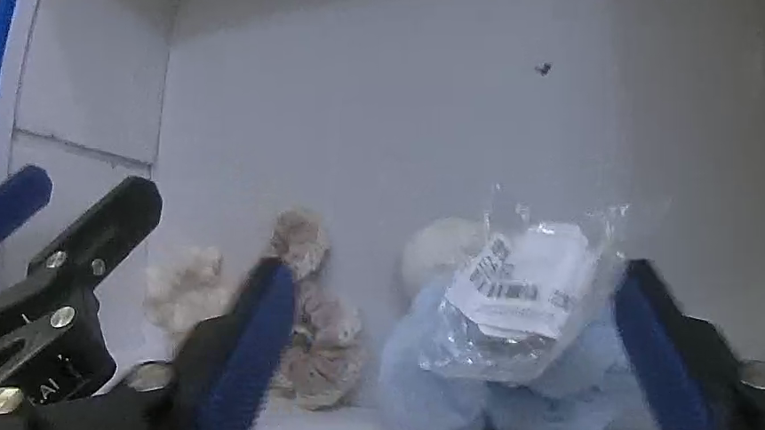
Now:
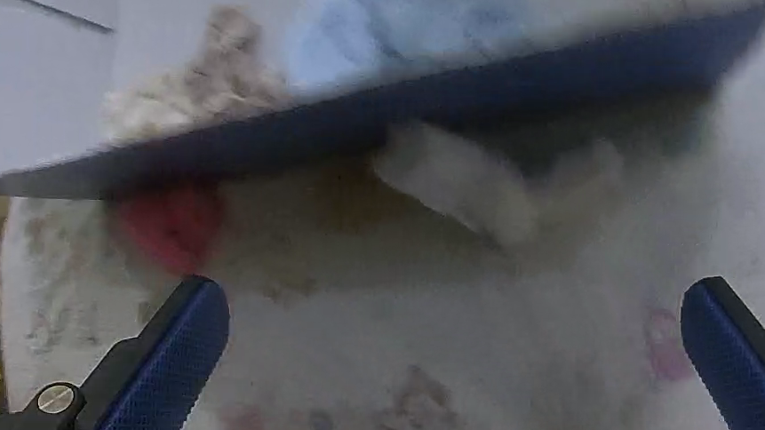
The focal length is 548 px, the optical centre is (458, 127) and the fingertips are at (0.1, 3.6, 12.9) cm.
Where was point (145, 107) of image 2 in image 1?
[191, 302]
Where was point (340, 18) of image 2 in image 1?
[444, 367]
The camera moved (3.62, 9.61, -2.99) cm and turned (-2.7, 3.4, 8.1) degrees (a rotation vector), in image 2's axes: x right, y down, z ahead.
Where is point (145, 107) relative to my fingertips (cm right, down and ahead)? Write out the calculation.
Match in image 1: (191, 302)
Lens distortion: too large to triangulate
Depth ≈ 24.5 cm
Right of the camera ≈ -15.9 cm
Down from the camera ≈ -1.1 cm
Offset = (right, down, depth) - fingertips = (-15.9, -1.1, 24.5) - (0.1, 3.6, 12.9) = (-16.0, -4.7, 11.6) cm
Between the fingers? no
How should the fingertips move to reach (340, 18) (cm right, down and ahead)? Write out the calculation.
Match in image 1: (444, 367)
Lens distortion: significant, but it mostly cancels in the depth
Corrected for the turn = (444, 367) rotated by (2.7, -3.4, -8.1) degrees = (444, 339)
Parallax in y = 339 - 18 = 321 px
Pixels from centre = 339 - 127 = 212 px
Depth = (focal length · move down - pixels from centre · move ahead) / parallax = (548 · 9.61 - 212 · (-2.99)) / 321 = (5266.28 - (-633.88)) / 321 = 5900.16 / 321 = 18.4 cm
Right of the camera ≈ -4.1 cm
Down from the camera ≈ -3.8 cm
Offset = (right, down, depth) - fingertips = (-4.1, -3.8, 18.4) - (0.1, 3.6, 12.9) = (-4.2, -7.4, 5.5) cm
Between the fingers? no
